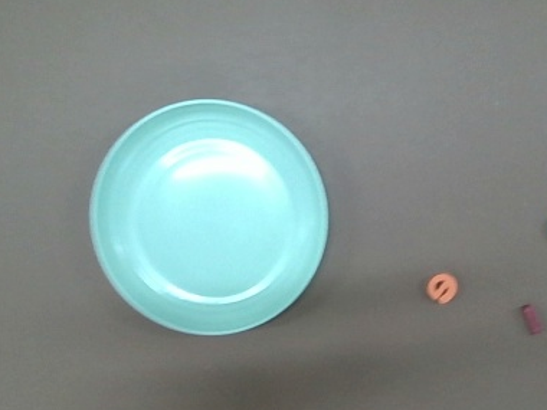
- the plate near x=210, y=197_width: 0.198 m
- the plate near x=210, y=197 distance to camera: 0.485 m
